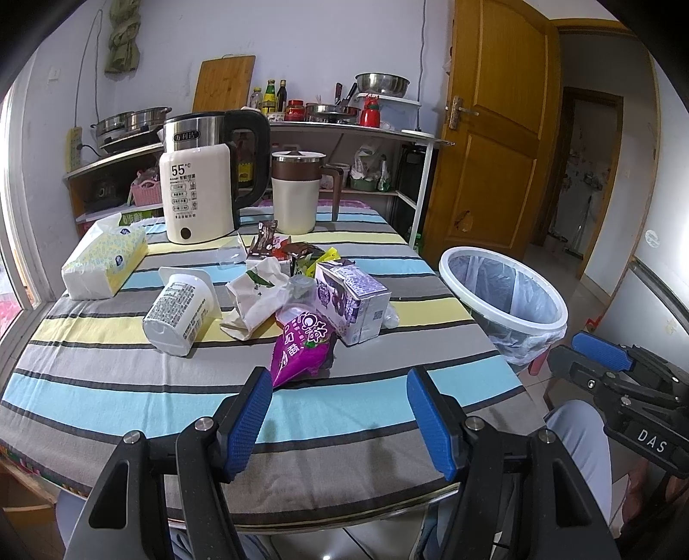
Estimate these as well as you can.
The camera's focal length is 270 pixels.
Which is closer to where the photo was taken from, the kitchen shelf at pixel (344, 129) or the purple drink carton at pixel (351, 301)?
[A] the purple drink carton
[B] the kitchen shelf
A
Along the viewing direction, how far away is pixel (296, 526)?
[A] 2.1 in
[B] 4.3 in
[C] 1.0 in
B
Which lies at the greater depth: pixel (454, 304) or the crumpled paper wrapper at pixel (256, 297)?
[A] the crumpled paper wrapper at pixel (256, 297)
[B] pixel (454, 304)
B
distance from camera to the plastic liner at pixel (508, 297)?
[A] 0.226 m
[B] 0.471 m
B
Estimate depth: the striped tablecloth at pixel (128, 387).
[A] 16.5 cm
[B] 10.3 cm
A
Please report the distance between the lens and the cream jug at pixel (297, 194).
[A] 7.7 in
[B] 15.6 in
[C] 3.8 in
B
